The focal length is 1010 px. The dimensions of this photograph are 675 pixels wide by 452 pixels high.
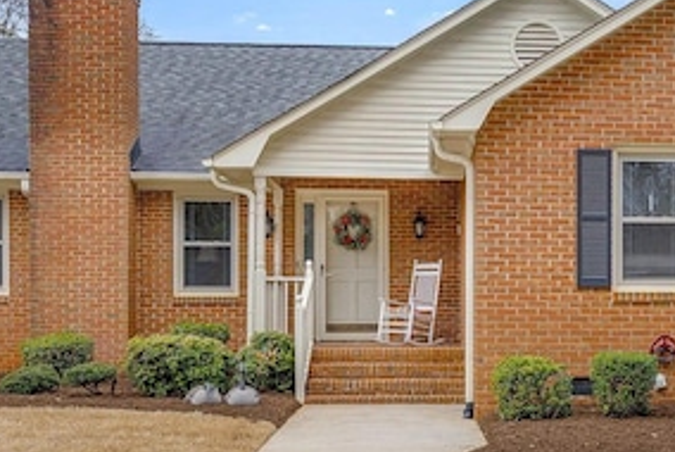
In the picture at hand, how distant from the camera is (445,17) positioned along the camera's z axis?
13.0m

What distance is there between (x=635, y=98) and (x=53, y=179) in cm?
789

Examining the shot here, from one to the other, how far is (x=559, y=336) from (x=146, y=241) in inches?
273

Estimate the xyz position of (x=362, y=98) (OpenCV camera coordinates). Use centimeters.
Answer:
(34, -158, 1298)

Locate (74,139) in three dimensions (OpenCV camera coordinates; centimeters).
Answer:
(-342, -111, 1437)

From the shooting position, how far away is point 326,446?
8697 mm

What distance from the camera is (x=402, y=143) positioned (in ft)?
42.3

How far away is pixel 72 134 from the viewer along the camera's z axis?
14379mm

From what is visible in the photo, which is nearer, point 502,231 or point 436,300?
point 502,231

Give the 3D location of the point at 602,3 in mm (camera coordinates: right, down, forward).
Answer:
(3474, -2922, 13248)

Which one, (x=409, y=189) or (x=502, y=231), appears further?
(x=409, y=189)

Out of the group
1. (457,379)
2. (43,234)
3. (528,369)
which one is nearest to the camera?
(528,369)

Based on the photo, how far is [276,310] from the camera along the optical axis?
13.3 metres

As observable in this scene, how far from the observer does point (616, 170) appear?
10444 mm

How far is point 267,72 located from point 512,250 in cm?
886

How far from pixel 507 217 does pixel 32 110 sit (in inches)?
284

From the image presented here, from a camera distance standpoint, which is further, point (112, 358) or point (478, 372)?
point (112, 358)

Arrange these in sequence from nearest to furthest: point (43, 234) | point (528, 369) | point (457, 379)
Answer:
point (528, 369) → point (457, 379) → point (43, 234)

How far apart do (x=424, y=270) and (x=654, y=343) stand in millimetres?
4455

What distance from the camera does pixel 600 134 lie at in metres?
10.4

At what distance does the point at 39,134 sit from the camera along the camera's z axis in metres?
14.4

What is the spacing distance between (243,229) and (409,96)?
350cm

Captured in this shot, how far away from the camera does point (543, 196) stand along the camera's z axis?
1039cm
